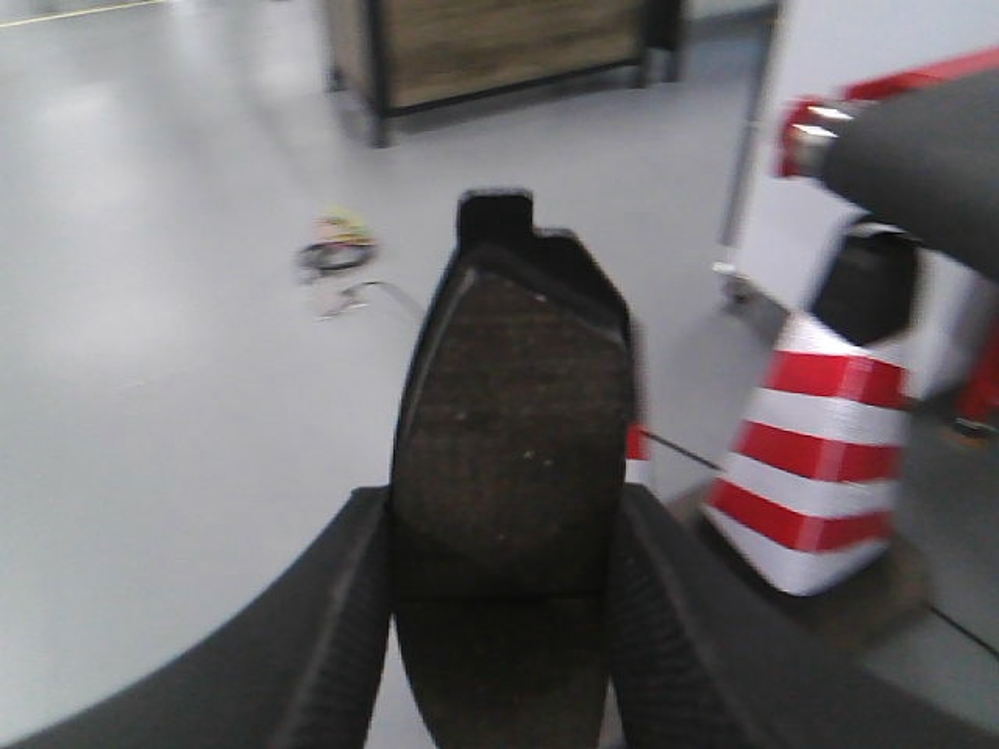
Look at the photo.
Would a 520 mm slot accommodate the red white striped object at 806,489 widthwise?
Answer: yes
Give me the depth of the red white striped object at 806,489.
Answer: 1067 mm
